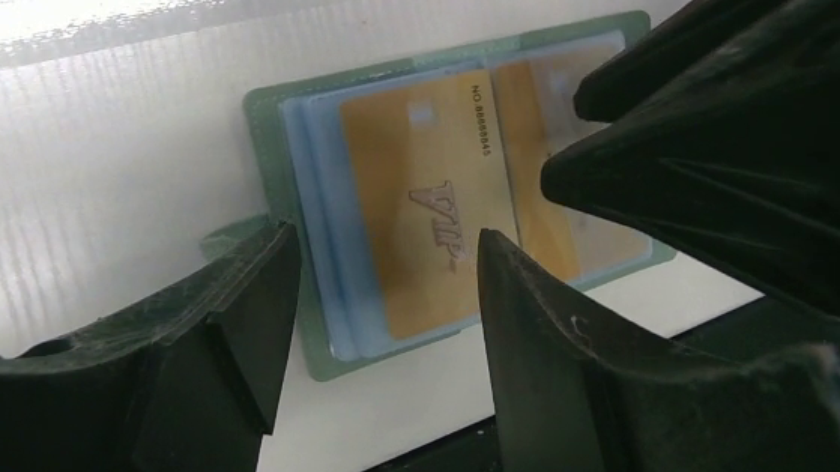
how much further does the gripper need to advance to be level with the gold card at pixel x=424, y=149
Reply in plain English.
Looks like 5.4 centimetres.

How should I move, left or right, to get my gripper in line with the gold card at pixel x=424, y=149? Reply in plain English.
It's right for the gold card at pixel x=424, y=149.

